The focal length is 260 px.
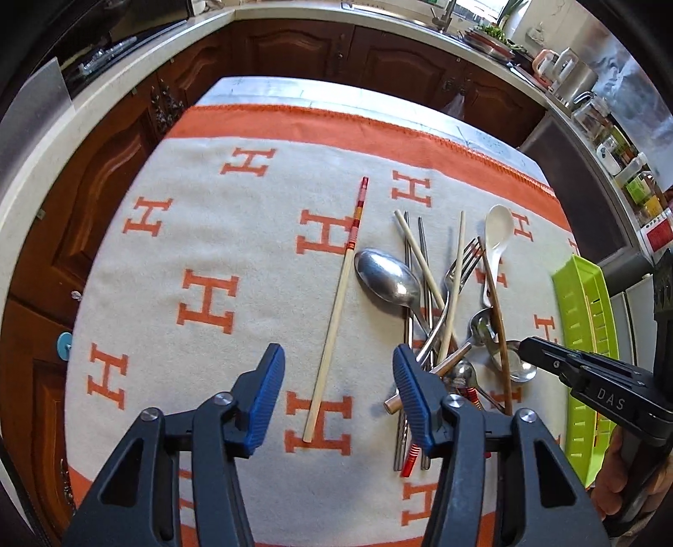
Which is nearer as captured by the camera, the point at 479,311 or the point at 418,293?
the point at 418,293

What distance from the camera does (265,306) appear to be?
0.606 ft

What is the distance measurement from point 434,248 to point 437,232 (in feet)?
0.067

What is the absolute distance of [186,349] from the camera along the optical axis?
16.2cm

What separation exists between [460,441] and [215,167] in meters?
0.284

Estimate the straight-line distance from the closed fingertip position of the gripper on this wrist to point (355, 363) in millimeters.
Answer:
57

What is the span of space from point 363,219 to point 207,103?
0.978 ft

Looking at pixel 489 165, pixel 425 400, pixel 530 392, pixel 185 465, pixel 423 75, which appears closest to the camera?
pixel 425 400

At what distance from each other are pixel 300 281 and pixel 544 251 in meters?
0.337

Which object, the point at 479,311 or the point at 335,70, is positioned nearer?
the point at 479,311

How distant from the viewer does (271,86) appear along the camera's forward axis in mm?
314

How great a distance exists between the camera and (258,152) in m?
0.242

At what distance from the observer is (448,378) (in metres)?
0.178

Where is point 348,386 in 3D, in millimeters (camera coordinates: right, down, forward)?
(10, 71, 174)

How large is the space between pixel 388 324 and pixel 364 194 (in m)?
0.128

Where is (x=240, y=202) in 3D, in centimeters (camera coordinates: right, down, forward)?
(-8.5, -7.5, 21.4)

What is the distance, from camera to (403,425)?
16.5cm

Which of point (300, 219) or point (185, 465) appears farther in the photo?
point (300, 219)

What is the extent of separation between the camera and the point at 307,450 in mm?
152

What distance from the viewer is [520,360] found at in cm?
20.0

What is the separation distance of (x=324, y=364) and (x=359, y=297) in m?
0.058

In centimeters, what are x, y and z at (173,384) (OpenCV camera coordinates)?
(-11.6, 7.1, 15.0)

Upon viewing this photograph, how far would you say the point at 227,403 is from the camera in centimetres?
7.3

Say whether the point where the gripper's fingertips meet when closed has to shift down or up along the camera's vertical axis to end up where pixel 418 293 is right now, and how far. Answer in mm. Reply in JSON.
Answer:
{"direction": "up", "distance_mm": 29}

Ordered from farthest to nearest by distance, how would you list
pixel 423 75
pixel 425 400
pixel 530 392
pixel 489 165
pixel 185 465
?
pixel 423 75 → pixel 489 165 → pixel 530 392 → pixel 185 465 → pixel 425 400

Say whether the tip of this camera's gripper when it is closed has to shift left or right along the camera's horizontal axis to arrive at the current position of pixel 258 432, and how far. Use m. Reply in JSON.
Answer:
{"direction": "left", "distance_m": 0.025}

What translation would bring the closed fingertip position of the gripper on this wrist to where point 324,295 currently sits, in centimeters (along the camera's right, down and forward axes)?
(-0.8, -2.8, 6.6)
